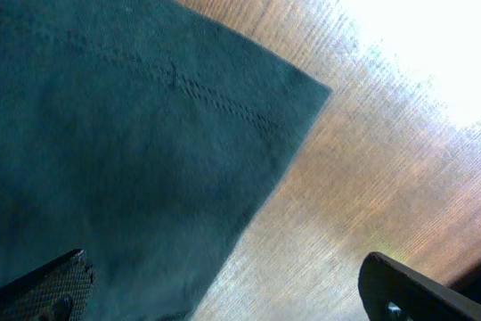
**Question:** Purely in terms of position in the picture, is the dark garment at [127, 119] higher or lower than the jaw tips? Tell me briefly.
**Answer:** In the picture, the dark garment at [127, 119] appears higher than the jaw tips.

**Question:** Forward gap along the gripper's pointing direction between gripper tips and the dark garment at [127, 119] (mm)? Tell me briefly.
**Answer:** That'd be 31 mm.

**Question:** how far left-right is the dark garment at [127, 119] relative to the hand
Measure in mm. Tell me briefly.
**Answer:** Best guess: 36 mm to the left.

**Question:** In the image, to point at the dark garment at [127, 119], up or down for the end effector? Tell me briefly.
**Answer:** Up, as the camera sees it.

